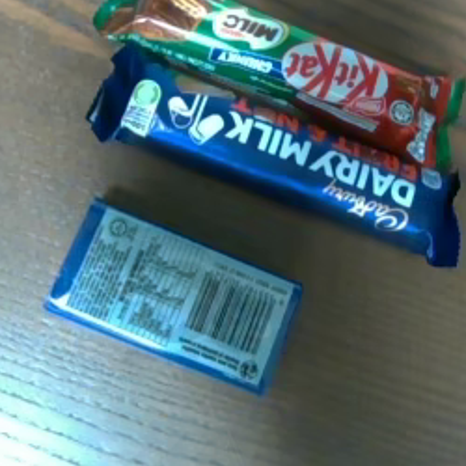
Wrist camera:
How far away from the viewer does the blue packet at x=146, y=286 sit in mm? 195 mm.
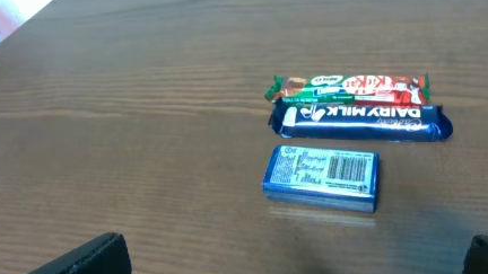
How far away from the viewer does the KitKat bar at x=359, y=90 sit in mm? 310 mm.
